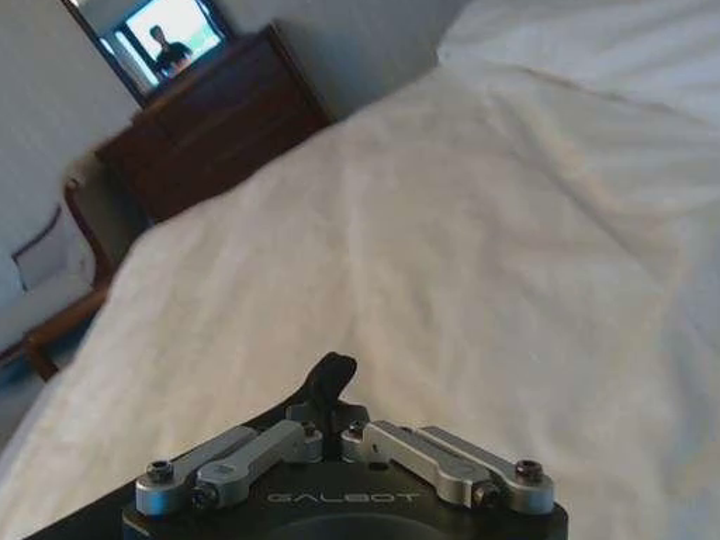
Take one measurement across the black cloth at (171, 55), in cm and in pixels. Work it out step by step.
Real span ≈ 22.0 cm
Edges: (155, 69), (184, 45)
Apparent span = √((184 − 155)² + (69 − 45)²) = 38 px
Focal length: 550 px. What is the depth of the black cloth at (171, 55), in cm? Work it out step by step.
Depth = focal length × real span ÷ apparent span = 550 × 22.0 ÷ 38 = 318.4 cm
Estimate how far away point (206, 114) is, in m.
2.86
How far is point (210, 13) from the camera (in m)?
3.02
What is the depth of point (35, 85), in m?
3.26
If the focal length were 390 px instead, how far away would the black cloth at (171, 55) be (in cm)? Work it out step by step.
Depth = focal length × real span ÷ apparent span = 390 × 22.0 ÷ 38 = 225.8 cm
